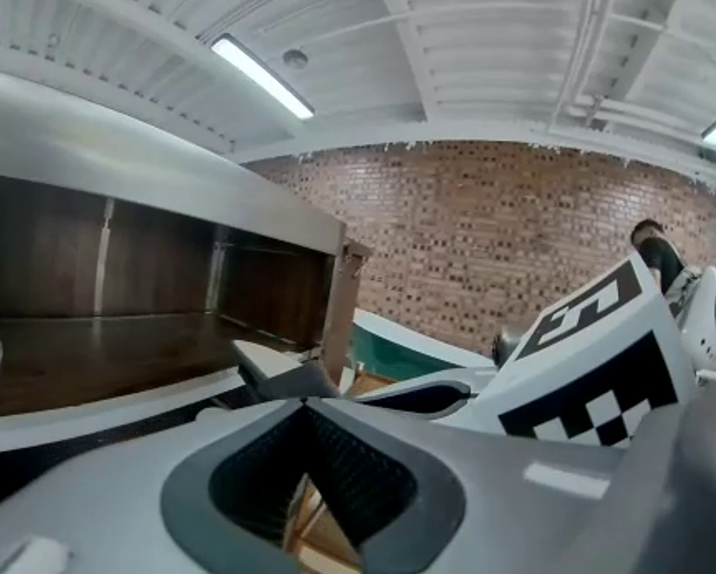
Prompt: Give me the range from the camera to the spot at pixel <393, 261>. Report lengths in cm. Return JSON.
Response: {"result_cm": 255.8}

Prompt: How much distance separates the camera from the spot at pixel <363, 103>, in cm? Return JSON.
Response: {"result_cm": 254.2}

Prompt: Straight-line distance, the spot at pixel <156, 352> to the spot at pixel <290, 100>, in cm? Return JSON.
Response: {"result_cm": 243.3}

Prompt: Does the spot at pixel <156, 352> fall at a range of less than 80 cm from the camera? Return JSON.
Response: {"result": true}

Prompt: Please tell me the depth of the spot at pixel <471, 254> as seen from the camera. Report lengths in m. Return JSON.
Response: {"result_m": 2.310}

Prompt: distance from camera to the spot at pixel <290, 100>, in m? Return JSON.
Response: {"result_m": 1.920}

